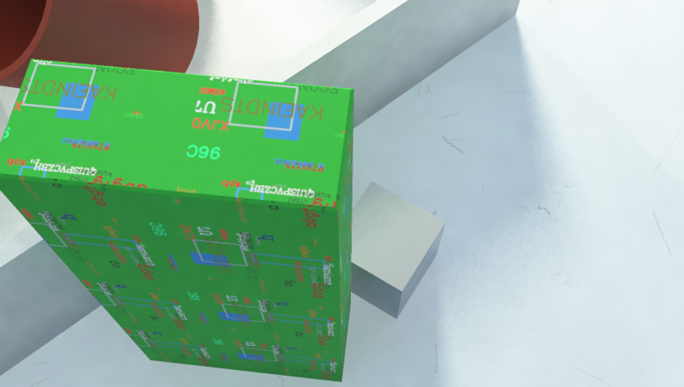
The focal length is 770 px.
(1) How far into the scene is the cube at (390,247), counting from the camera (inches)? Round it.
Solution: About 13 inches from the camera.
(2) Which one is more in the foreground, the box at (194,208) or the spot at pixel (406,28)?
Solution: The box at (194,208) sits closer.
(3) Say whether the spot at pixel (422,58) sits closer to the lens than the spot at pixel (178,192) does. Return a boolean.
Solution: False
